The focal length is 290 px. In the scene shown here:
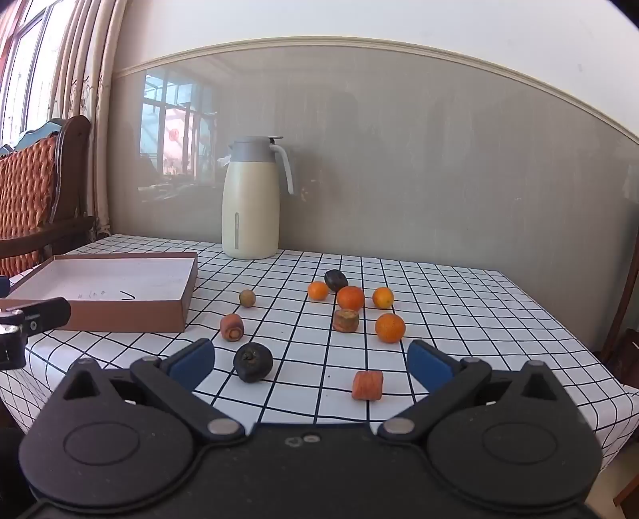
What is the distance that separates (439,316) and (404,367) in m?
0.162

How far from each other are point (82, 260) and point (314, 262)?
0.502 metres

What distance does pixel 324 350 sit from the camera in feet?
1.148

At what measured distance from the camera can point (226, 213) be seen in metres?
0.631

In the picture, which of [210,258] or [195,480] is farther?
[210,258]

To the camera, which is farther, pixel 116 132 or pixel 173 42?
pixel 116 132

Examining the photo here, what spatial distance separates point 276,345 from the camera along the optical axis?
13.93 inches

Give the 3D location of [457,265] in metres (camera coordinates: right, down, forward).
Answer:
(0.382, -0.017, 0.723)

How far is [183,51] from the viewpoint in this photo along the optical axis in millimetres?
639

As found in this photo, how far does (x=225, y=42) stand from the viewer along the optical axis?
0.630 metres

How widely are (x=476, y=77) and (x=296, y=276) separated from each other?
684mm

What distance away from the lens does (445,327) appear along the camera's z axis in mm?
410

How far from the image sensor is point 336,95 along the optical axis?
64.1 cm

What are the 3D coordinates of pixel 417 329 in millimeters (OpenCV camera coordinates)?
(150, 82, 405)

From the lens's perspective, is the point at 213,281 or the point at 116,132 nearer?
the point at 213,281

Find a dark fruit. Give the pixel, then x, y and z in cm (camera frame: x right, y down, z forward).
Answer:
[253, 363], at (-5.9, 9.0, 28.5)

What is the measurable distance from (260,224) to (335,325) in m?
0.326

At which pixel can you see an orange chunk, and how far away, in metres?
(368, 385), 0.262 metres

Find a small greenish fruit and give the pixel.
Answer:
(247, 298)

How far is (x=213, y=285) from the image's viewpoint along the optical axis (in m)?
0.511
